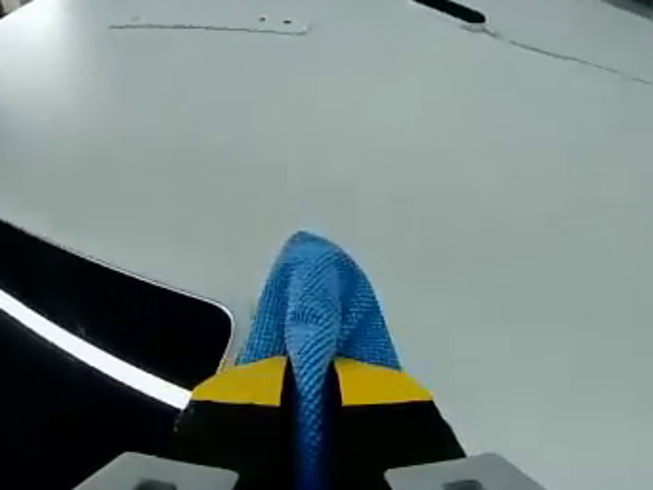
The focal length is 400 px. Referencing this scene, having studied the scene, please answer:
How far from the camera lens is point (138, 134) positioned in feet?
0.924

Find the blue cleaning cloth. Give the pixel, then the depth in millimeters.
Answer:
(314, 309), 125 millimeters

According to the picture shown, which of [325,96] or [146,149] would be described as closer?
[146,149]

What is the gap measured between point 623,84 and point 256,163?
46.1 centimetres

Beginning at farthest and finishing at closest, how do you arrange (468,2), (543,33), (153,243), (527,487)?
(468,2) → (543,33) → (153,243) → (527,487)

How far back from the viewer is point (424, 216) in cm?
23.6

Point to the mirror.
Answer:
(48,357)

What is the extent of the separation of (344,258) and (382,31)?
1.237 feet

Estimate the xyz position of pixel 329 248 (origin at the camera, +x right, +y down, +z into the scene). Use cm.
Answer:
(0.1, 0.1, 14.3)

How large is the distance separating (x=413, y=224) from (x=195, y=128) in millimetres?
178

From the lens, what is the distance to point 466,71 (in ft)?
1.183

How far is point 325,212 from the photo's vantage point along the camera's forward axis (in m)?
0.236

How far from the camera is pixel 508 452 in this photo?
0.149 m

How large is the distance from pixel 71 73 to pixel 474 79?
0.437 meters

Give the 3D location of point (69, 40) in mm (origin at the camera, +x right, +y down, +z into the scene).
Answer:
(-361, -277, 428)

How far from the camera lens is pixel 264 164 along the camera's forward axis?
262 mm

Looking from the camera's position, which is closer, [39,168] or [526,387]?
[526,387]

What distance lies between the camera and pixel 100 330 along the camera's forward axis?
0.571 feet

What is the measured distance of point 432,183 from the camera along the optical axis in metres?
0.255
